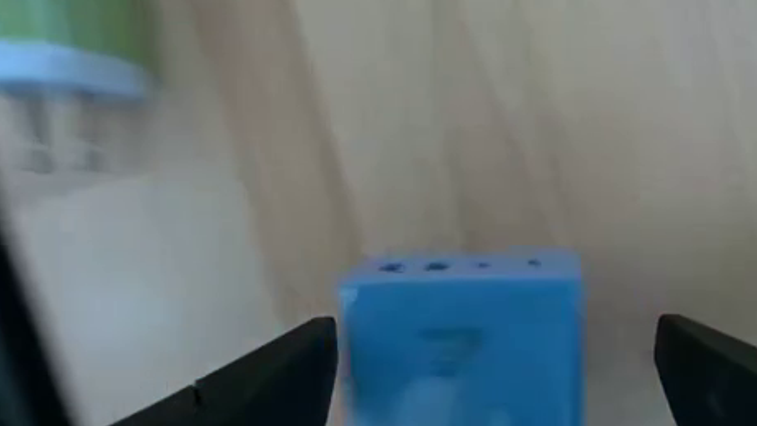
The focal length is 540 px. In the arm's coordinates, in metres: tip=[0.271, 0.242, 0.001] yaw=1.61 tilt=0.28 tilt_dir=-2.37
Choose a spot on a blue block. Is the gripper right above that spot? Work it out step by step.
Blue block: at (459, 388)
Where the gripper would land: (505, 339)
Offset right in the image ≈ -0.007 m
Offset up in the image ≈ -0.005 m
Image right, in the arm's axes = (cos(yaw), sin(yaw)) = (cos(1.61), sin(1.61)) = (-0.039, 0.999)
Image up, in the arm's axes = (-sin(yaw), cos(yaw)) = (-0.999, -0.039)
Move = offset right · image right + offset up · image up = -0.007 · (-0.039, 0.999) + (-0.005) · (-0.999, -0.039) = (0.005, -0.007) m
Target = tip + move = (0.271, 0.242) + (0.005, -0.007) = (0.276, 0.235) m
Length of the move = √(0.005² + (-0.007)²) = 0.009 m
Lined up (within 0.02 m)? 0.009 < 0.02, so yes
